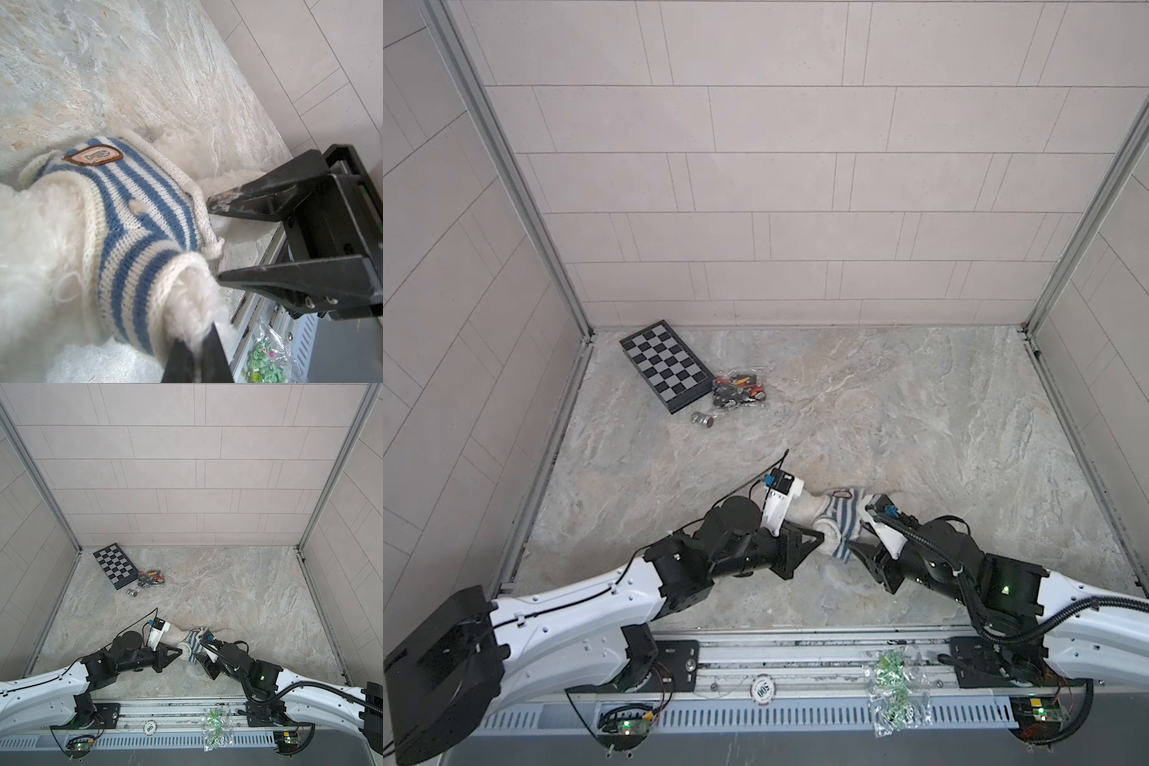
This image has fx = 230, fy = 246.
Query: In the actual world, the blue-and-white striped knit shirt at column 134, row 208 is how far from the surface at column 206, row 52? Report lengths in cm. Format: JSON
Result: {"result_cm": 46.8}
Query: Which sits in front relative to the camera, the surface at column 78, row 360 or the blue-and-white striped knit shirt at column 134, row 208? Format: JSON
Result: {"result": "blue-and-white striped knit shirt at column 134, row 208"}
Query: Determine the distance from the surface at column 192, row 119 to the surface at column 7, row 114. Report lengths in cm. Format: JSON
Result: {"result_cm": 23.6}
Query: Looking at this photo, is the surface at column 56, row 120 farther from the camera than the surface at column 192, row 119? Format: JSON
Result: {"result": false}
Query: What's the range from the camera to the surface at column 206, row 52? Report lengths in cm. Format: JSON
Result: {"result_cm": 49.6}
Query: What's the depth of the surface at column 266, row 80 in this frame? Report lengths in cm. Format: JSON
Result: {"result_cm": 62.0}
